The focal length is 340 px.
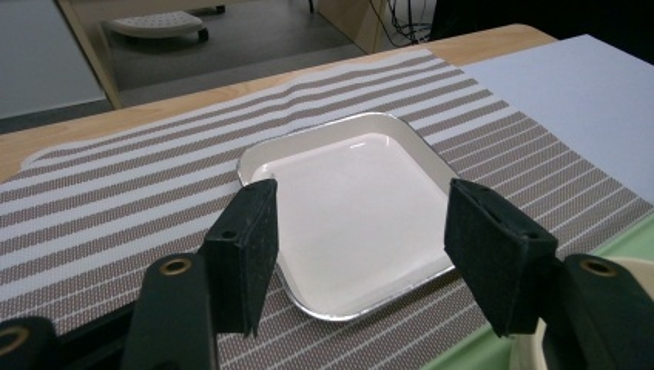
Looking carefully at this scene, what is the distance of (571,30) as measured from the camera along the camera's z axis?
1033 millimetres

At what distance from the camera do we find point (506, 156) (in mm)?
294

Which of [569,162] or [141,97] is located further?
[141,97]

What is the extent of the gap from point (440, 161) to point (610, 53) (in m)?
0.386

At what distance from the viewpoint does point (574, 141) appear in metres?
0.317

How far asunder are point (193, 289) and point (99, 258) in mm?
189

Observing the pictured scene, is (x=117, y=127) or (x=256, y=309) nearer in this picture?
(x=256, y=309)

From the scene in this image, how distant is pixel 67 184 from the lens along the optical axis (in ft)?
0.802

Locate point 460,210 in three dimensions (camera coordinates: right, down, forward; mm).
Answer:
(38, 7, 94)

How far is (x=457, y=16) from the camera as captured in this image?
1.342m

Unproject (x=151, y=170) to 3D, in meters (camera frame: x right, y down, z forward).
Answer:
(-0.135, -0.011, 0.258)

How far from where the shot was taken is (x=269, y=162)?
266 mm

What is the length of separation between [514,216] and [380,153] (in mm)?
210

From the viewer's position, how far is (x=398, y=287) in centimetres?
20.4

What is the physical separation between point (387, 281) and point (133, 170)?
20.6 cm

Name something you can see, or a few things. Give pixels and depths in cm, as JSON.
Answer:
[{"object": "plate", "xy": [355, 191], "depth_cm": 25.5}]

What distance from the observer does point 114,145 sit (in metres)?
0.279

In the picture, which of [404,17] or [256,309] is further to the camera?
[404,17]
